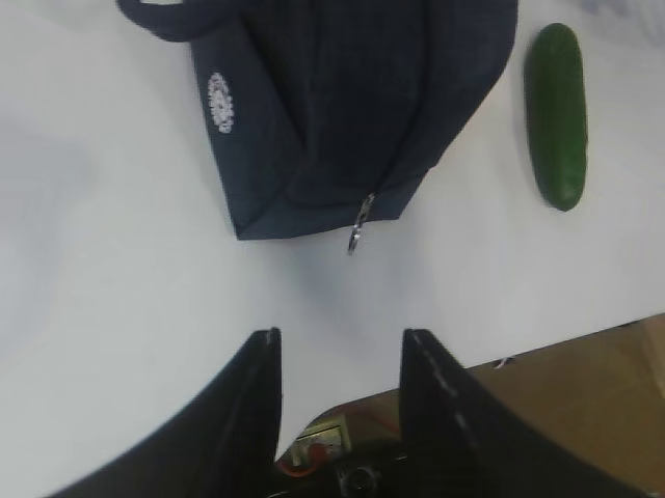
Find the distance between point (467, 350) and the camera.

39.0 centimeters

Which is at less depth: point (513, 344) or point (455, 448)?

Point (455, 448)

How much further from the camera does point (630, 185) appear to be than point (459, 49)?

25.6 centimeters

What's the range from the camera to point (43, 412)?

30.4 centimeters

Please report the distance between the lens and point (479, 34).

21.3 centimeters

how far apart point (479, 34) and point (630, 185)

33.3 centimeters

